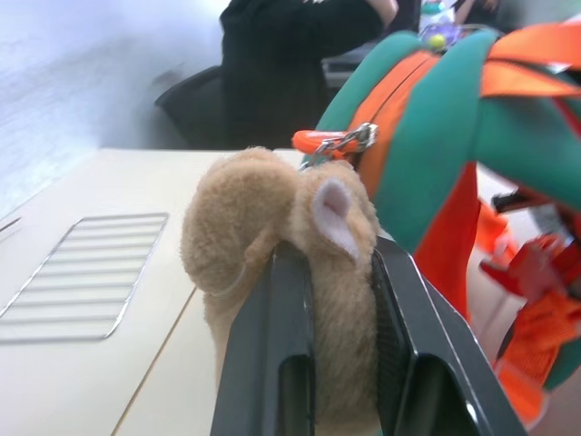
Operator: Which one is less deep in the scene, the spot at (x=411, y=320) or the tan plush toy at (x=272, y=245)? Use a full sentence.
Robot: The spot at (x=411, y=320) and the tan plush toy at (x=272, y=245) differ in depth, and the closer of them is the spot at (x=411, y=320).
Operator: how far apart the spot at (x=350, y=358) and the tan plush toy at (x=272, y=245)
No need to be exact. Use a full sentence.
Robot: The actual distance between the spot at (x=350, y=358) and the tan plush toy at (x=272, y=245) is close to 30 millimeters.
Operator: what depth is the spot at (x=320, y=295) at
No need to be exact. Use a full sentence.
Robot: The picture puts the spot at (x=320, y=295) at a depth of 73 millimeters.
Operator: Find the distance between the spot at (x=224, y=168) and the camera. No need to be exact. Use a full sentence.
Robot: The spot at (x=224, y=168) has a depth from the camera of 86 millimeters.
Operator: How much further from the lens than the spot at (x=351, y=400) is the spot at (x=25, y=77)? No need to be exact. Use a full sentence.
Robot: Behind the spot at (x=351, y=400), at a greater camera distance, sits the spot at (x=25, y=77), by 619 millimeters.
